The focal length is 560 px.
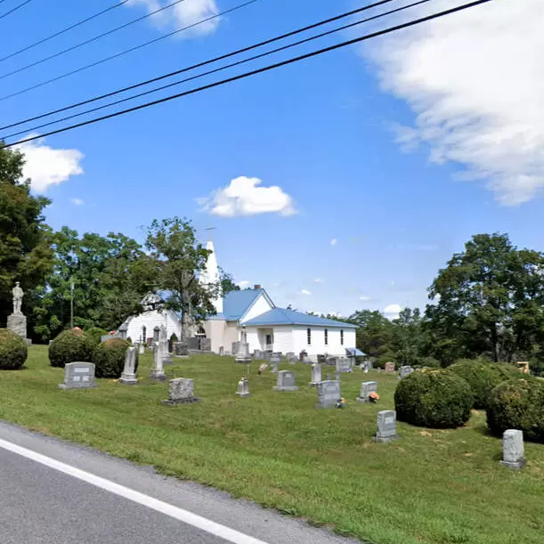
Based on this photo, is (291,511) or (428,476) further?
(428,476)

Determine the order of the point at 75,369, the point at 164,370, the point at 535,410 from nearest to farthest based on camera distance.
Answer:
the point at 535,410
the point at 75,369
the point at 164,370

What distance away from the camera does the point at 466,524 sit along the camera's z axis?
6046 mm

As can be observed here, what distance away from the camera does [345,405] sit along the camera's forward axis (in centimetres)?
1747

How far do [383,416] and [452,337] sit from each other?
3695cm

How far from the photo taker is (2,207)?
1577 inches

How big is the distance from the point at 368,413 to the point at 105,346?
32.4 feet

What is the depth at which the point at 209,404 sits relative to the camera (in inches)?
645

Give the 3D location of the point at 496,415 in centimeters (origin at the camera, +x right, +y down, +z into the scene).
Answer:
(550, 352, 1422)

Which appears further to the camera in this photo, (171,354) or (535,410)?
(171,354)

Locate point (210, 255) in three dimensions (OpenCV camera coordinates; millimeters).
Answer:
(-5921, -1615, 53902)

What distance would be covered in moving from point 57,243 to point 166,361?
25118mm

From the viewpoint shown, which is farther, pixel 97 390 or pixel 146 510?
pixel 97 390

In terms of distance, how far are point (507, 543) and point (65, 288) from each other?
5125 centimetres

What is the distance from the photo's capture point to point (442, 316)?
4870cm

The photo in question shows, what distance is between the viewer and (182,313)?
159 feet

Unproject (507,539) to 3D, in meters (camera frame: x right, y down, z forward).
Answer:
(2.29, 2.61, 5.65)

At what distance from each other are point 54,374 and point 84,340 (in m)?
2.37

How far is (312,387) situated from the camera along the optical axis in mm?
22389

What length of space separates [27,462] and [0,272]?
37.0 meters

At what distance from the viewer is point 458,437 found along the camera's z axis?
1420 cm

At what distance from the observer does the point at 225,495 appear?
5.96 metres

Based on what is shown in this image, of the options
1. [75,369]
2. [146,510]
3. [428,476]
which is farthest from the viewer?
[75,369]
